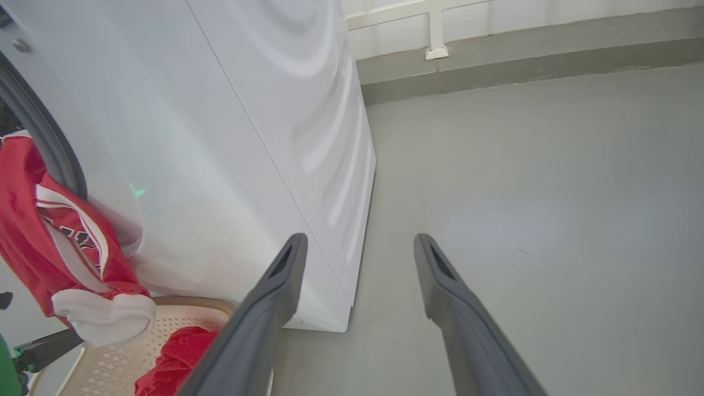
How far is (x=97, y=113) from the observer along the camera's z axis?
0.165 m

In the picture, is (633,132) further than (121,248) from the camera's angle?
Yes

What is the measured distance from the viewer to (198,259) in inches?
11.70

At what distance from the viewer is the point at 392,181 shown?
696 mm

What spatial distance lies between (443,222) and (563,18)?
3.313 ft

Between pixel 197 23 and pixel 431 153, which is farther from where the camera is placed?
pixel 431 153

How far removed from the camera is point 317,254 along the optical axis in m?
0.334

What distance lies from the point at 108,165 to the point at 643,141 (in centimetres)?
95.1

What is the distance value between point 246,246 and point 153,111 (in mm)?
136

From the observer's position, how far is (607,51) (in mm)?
755

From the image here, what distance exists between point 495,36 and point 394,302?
108.6 cm

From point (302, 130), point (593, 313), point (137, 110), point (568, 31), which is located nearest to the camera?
point (137, 110)

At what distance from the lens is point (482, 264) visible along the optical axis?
1.594 ft

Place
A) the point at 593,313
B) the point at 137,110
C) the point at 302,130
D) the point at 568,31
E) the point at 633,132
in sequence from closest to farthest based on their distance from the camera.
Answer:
the point at 137,110, the point at 302,130, the point at 593,313, the point at 633,132, the point at 568,31

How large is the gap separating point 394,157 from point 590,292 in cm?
52.1

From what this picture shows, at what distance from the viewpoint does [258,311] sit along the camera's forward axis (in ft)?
0.236

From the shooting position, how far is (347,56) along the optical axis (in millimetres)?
513

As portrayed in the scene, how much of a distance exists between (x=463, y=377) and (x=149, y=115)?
0.204 meters

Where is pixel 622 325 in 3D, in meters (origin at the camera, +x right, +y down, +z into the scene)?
(0.388, 0.149, 0.368)

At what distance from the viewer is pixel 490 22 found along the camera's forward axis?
39.22 inches

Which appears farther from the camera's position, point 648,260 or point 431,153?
point 431,153

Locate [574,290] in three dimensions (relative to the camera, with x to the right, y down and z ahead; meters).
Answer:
(0.352, 0.111, 0.416)

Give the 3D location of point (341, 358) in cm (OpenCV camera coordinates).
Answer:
(-1.7, 22.3, 43.4)
